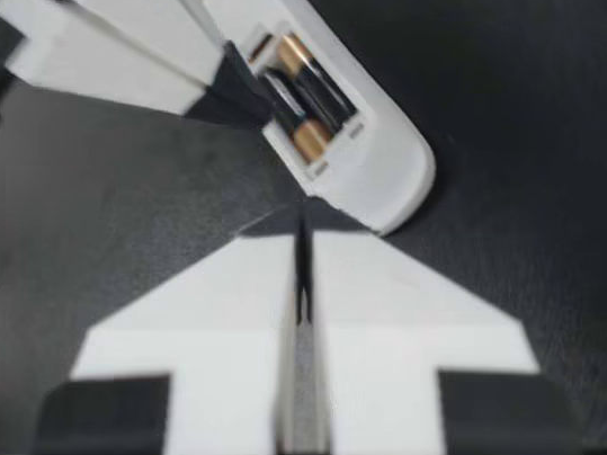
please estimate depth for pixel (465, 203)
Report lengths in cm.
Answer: Approximately 26.5 cm.
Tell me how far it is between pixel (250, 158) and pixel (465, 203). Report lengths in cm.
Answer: Around 10.6 cm.
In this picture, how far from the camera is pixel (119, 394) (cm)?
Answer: 6.1 cm from the camera.
